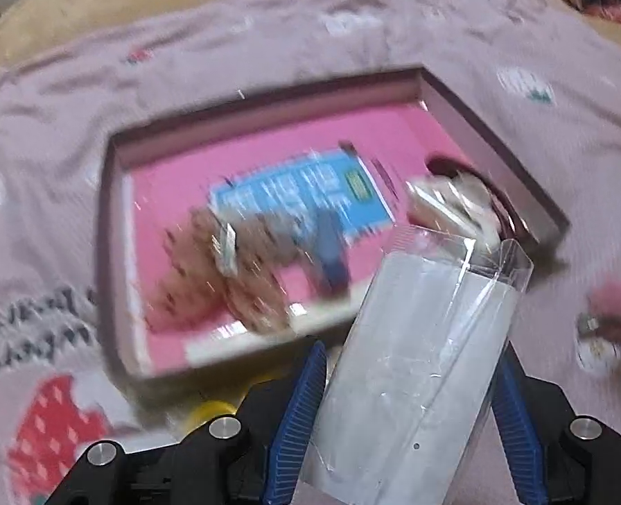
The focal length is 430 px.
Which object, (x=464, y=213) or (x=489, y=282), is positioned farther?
(x=464, y=213)

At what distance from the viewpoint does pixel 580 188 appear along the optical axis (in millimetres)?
306

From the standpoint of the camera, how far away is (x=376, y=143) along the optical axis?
1.171ft

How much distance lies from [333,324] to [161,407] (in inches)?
4.49

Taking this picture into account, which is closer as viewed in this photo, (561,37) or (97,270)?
(97,270)

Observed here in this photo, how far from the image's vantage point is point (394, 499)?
0.085 m

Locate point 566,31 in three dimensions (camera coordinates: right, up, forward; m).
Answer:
(0.381, 0.351, 0.512)

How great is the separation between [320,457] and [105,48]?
610 mm

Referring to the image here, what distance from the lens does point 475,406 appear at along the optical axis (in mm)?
90

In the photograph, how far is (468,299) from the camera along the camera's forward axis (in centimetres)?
10.3

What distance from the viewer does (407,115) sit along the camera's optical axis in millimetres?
384

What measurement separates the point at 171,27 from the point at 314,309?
47.7cm

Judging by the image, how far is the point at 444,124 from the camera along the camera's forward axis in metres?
0.369

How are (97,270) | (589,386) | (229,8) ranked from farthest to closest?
(229,8)
(97,270)
(589,386)

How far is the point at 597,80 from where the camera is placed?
408 millimetres

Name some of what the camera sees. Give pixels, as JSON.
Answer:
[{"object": "clear packet", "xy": [416, 399]}]

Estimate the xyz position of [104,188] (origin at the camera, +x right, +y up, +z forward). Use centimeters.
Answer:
(-15.9, 4.6, 29.6)

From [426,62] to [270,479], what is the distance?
464mm
